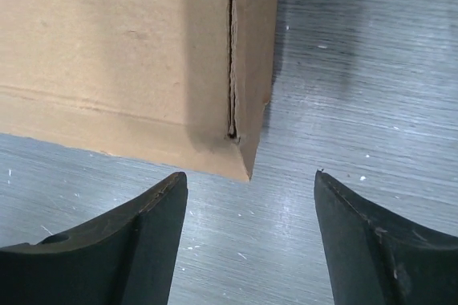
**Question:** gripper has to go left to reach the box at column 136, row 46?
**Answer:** yes

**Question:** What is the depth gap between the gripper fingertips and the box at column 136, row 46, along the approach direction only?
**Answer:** Roughly 1.3in.

